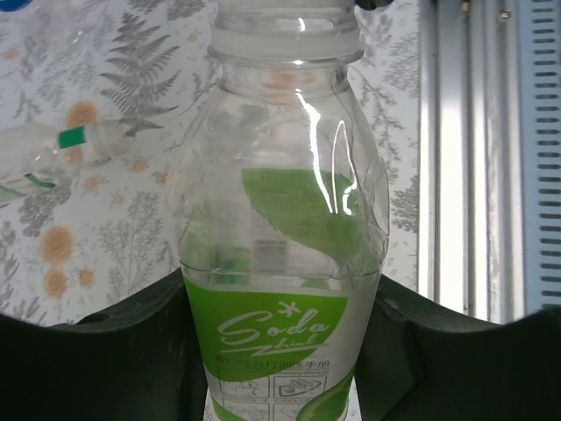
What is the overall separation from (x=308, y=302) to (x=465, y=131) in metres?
0.31

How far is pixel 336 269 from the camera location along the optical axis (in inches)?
3.10

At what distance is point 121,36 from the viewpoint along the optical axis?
402 millimetres

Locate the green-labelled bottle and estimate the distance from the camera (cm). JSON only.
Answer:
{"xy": [280, 218], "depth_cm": 7.7}

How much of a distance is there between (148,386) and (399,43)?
37.5 cm

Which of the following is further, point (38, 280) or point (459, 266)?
point (38, 280)

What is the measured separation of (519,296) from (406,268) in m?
0.10

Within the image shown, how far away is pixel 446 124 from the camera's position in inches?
12.86

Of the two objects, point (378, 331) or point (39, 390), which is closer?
point (39, 390)

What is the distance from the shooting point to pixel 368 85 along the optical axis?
34.4 centimetres

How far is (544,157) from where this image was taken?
308mm

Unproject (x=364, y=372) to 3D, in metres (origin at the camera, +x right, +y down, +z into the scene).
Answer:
(0.026, 0.048, 0.101)

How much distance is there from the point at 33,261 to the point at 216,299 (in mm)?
395

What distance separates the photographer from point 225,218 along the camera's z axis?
0.261 feet

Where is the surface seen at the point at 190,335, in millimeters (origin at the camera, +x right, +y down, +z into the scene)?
(-25, 35, 98)

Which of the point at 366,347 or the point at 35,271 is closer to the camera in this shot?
the point at 366,347

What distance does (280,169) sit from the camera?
0.08m

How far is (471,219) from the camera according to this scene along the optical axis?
0.31m
